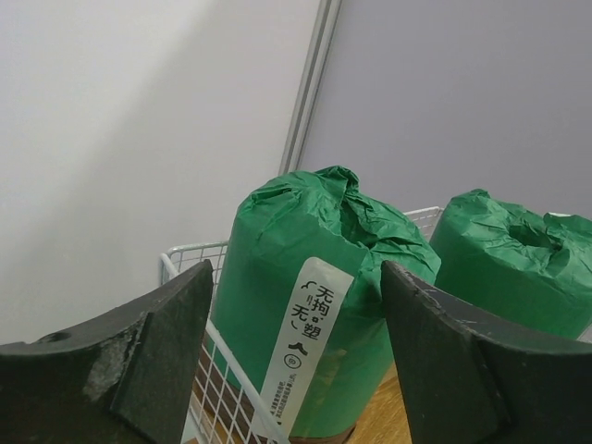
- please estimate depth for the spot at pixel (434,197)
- Estimated at 23.3 inches.
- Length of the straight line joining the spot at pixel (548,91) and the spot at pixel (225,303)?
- I get 19.7 inches.
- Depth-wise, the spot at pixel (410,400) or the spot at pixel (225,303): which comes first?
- The spot at pixel (410,400) is closer to the camera.
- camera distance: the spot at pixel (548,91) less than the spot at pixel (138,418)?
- no
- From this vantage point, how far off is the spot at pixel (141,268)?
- I'd say 21.6 inches.
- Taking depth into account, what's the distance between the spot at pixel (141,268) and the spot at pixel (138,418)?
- About 20.1 inches apart.
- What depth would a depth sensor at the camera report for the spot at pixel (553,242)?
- 9.0 inches, roughly.
